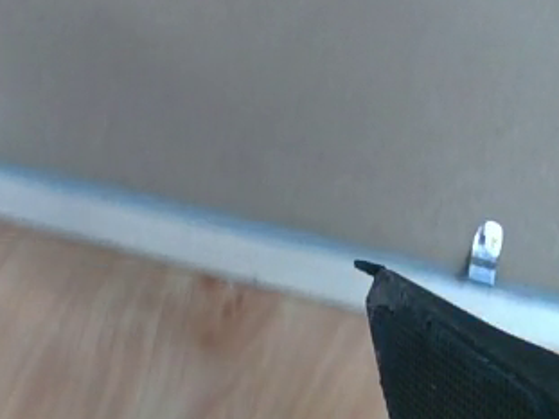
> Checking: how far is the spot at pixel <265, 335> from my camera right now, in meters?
It's roughly 0.260 meters from the lens.
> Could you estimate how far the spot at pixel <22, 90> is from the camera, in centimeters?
Its depth is about 25.8 centimeters.
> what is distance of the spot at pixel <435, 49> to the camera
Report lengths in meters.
About 0.247 meters.
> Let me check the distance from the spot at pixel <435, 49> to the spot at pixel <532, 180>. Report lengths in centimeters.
Best guess: 4.9 centimeters.
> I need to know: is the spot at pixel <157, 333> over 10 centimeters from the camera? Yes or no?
yes
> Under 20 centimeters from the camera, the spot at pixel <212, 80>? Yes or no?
no
